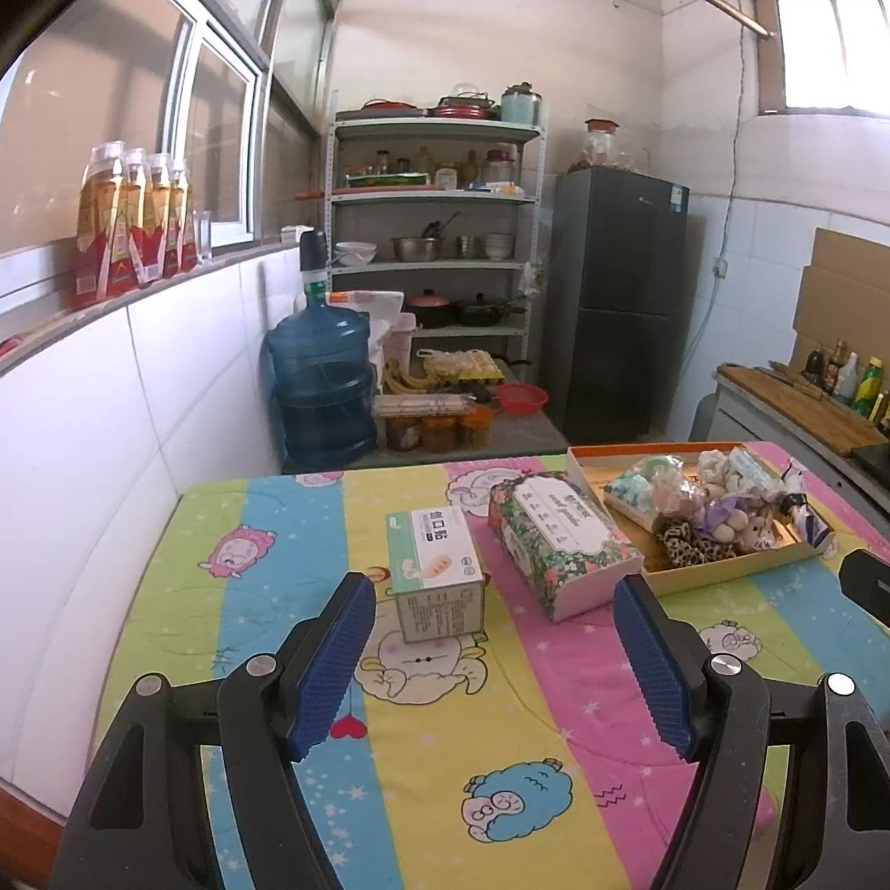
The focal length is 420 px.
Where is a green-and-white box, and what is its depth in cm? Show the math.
Location: (431, 551)
Edges: (428, 509), (444, 637)
Size in pixels = sqrt((444 - 428)^2 + (637 - 509)^2) = 129 px
Physical size: about 10.5 cm
Depth = focal length * physical size / size in pixels = 420 * 10.5 / 129 = 34.2 cm
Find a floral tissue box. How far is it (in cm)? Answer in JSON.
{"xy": [572, 554], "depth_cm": 32.9}
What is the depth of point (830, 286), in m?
1.173
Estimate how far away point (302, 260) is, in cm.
83.5
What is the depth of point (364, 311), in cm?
128.1
